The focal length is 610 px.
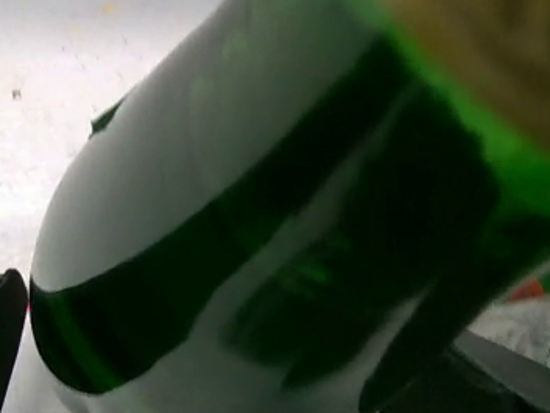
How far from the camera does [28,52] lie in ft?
0.623

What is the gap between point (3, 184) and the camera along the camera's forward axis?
0.176 metres

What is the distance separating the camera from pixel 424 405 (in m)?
0.106

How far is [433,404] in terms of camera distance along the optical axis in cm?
10.1

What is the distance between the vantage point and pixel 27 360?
0.164 m

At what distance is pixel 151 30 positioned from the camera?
204 mm
